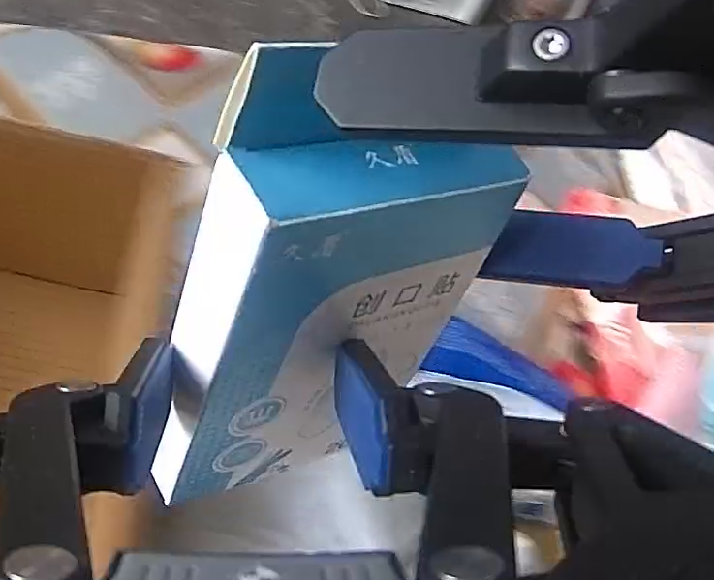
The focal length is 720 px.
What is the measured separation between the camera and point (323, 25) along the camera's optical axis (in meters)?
1.522

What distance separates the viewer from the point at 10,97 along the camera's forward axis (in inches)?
17.30

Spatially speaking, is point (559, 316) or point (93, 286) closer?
point (93, 286)

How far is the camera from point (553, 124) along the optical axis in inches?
4.25

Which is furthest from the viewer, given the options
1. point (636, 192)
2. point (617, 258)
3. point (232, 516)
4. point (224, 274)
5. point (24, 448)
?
point (636, 192)

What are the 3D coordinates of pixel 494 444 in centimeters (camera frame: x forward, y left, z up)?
(9.3, -1.8, -2.0)

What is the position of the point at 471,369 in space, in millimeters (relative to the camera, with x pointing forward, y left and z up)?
(413, -65, -46)

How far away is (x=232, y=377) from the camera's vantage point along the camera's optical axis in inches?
5.47

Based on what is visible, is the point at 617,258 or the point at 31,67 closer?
the point at 617,258

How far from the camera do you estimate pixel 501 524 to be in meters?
0.075

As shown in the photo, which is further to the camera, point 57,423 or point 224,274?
point 224,274

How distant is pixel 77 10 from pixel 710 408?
4.364 feet

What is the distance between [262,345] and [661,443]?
7.4cm

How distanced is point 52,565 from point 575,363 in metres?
0.459

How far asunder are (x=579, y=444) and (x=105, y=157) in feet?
0.853

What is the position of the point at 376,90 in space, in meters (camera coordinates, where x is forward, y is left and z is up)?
(0.114, -0.003, 0.032)

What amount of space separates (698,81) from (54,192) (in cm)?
29.2

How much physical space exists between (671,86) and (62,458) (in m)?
0.093

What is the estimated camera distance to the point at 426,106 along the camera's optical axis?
11.3 cm

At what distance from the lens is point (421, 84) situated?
113mm

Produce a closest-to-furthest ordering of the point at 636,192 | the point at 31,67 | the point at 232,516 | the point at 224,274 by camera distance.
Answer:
the point at 224,274
the point at 232,516
the point at 31,67
the point at 636,192

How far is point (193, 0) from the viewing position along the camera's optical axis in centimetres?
144.3

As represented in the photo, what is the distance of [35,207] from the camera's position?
12.68 inches
